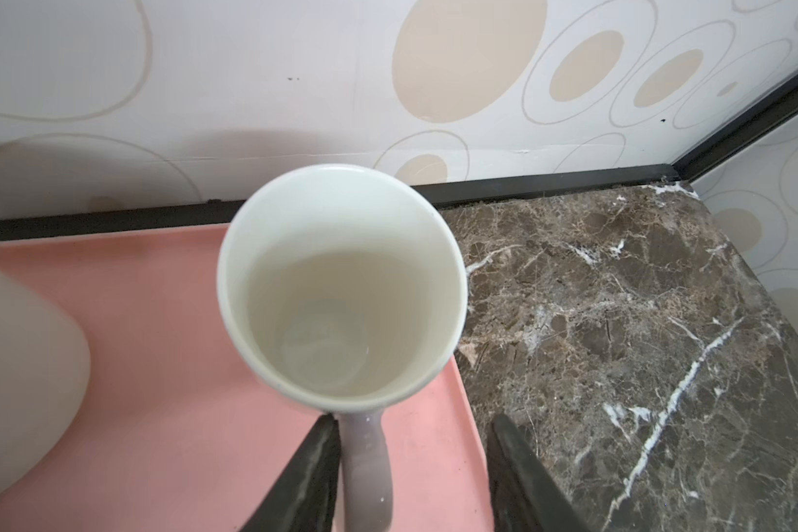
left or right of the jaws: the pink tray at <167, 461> left
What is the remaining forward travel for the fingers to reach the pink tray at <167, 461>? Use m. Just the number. 0.032
